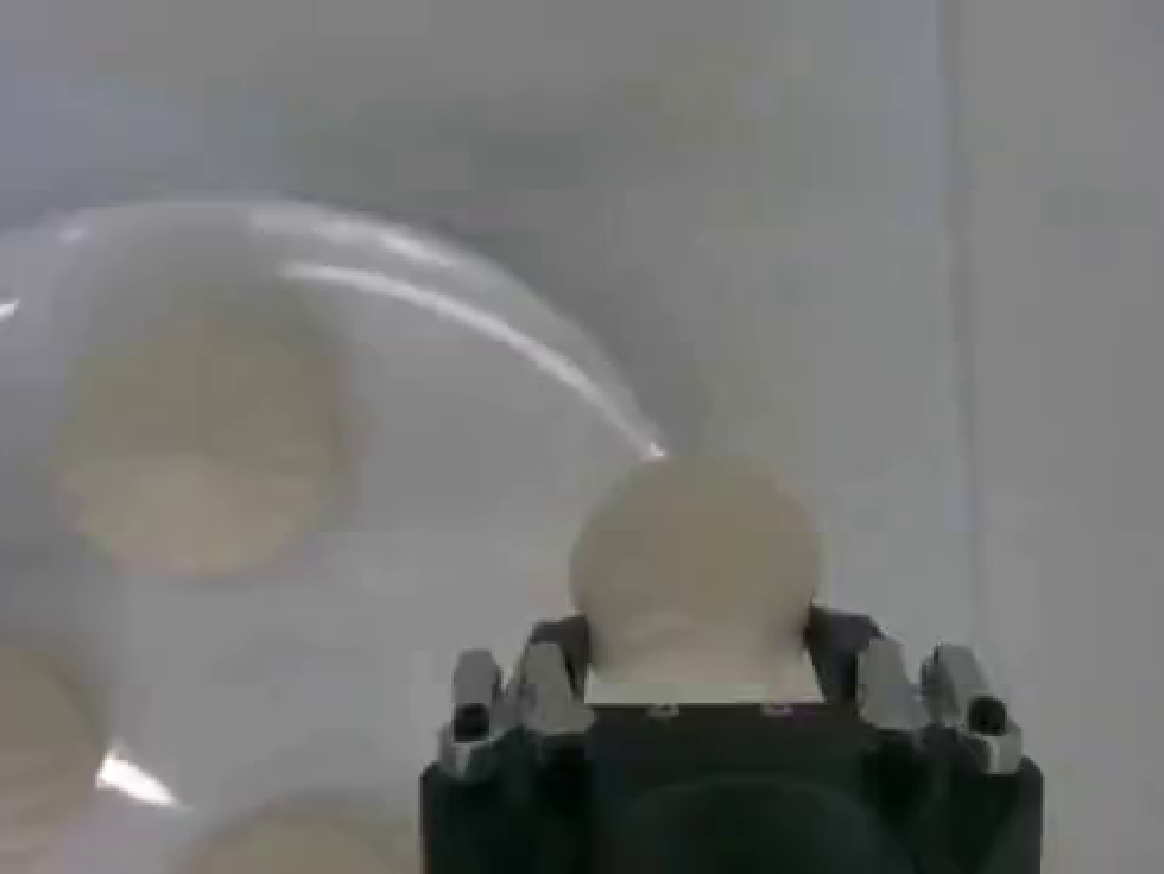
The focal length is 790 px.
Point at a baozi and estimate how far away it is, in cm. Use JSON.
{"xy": [692, 559], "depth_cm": 19.0}
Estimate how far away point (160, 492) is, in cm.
25.3
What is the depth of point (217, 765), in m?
0.26
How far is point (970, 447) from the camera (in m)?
0.37
